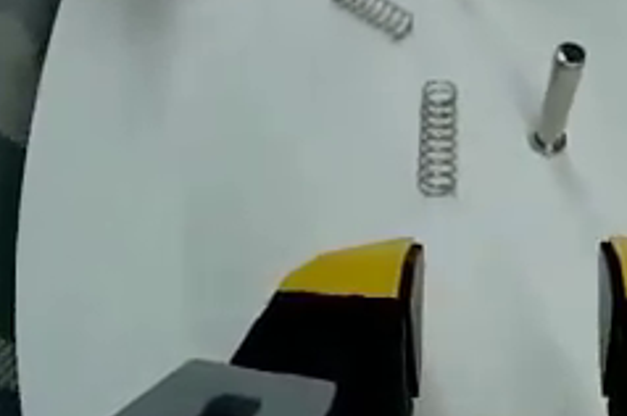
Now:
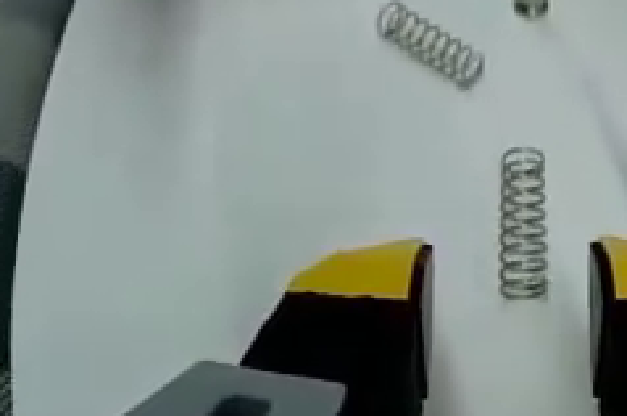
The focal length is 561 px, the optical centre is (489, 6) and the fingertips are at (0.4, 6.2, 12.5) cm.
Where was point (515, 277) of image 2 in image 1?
[431, 180]
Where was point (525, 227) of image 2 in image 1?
[440, 142]
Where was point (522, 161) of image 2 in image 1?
[439, 91]
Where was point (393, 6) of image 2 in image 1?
out of view
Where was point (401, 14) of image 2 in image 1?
out of view
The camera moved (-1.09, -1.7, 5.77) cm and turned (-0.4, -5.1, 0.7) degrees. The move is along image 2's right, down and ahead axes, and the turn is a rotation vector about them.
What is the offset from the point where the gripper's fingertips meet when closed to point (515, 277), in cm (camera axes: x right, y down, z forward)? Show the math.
In image 1: (431, 180)
Lens distortion: too large to triangulate
Estimated depth ≈ 16.6 cm
Right of the camera ≈ 0.8 cm
Down from the camera ≈ 8.8 cm
From the fingertips = (right, down, depth) - fingertips = (0.8, 8.8, 16.6) - (0.4, 6.2, 12.5) = (0.4, 2.6, 4.1) cm
Between the fingers? no
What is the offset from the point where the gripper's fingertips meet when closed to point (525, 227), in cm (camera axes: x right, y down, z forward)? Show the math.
In image 1: (440, 142)
Lens distortion: too large to triangulate
Estimated depth ≈ 18.0 cm
Right of the camera ≈ 1.2 cm
Down from the camera ≈ 7.5 cm
From the fingertips = (right, down, depth) - fingertips = (1.2, 7.5, 18.0) - (0.4, 6.2, 12.5) = (0.8, 1.3, 5.5) cm
Between the fingers? no
